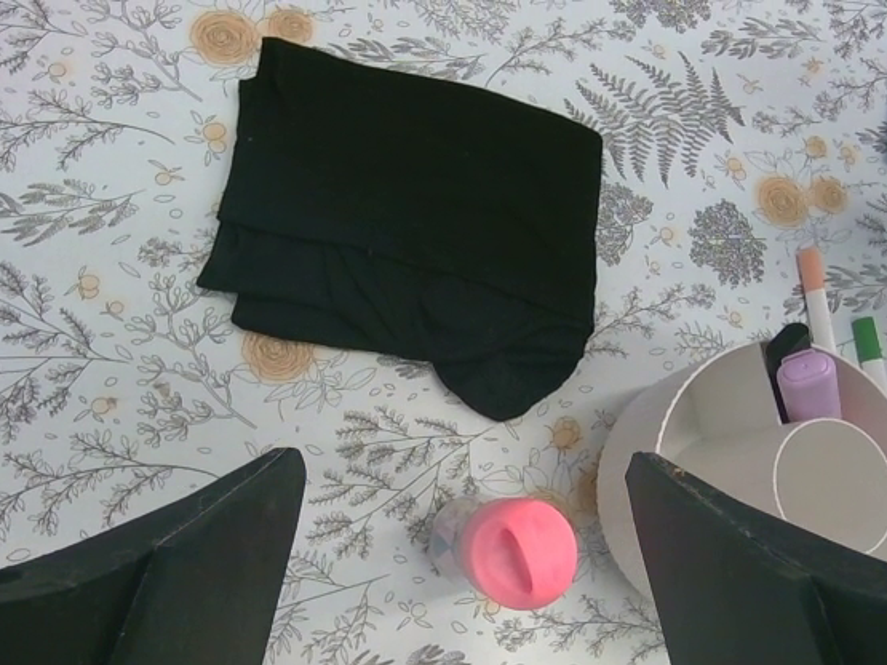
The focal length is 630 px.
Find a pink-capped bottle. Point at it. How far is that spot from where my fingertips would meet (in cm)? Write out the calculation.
Where the fingertips would meet: pixel (464, 465), depth ≈ 14.9 cm
Pink-capped bottle: pixel (523, 552), depth ≈ 22.3 cm
Forward = object depth − fingertip depth = 22.3 − 14.9 = 7.4 cm
Right of the fingertips ≈ 2.0 cm
Down from the fingertips ≈ 4.0 cm
Total distance = √(forward² + right² + down²) = √(7.4² + 2.0² + 4.0²) = 8.6 cm
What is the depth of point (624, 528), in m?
0.31
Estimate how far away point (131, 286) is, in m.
0.34
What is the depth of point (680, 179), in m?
0.43
